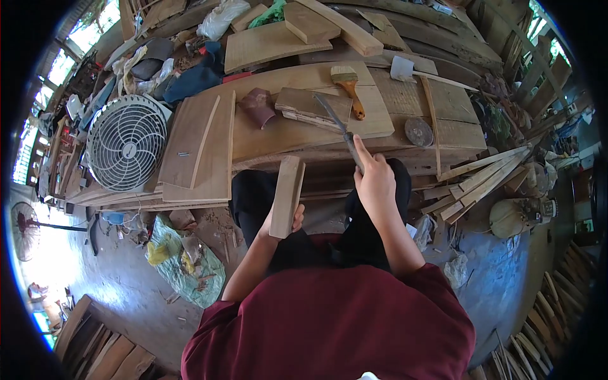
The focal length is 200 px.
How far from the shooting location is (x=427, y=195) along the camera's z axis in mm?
984

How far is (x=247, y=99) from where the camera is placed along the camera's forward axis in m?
0.44

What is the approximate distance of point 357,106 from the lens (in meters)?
0.45

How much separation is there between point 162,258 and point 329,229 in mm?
1199

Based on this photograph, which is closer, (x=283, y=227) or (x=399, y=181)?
(x=283, y=227)

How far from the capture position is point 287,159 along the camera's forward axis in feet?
1.28

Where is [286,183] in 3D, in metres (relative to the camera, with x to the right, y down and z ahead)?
(-0.044, -0.025, 0.390)

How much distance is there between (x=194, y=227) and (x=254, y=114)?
38.58 inches

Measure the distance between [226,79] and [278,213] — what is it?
45.5cm

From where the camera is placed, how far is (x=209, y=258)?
1.05m

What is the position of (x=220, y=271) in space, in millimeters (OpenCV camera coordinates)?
(-531, 458, 1035)

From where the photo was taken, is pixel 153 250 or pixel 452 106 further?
pixel 153 250

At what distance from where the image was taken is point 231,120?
424 mm

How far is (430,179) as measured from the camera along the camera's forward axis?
0.84 meters

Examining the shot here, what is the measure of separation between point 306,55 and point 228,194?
452 millimetres

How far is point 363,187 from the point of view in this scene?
1.150 feet

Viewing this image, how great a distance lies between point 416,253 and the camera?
13.72 inches

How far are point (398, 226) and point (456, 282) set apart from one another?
1141 millimetres

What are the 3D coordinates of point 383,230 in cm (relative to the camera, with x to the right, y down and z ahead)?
(14.4, 6.5, 34.5)

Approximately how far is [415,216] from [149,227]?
185.3cm

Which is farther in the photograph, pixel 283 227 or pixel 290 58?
pixel 290 58

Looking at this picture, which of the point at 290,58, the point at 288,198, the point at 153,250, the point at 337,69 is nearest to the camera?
the point at 288,198

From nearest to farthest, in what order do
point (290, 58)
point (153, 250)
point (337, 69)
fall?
point (337, 69) → point (290, 58) → point (153, 250)
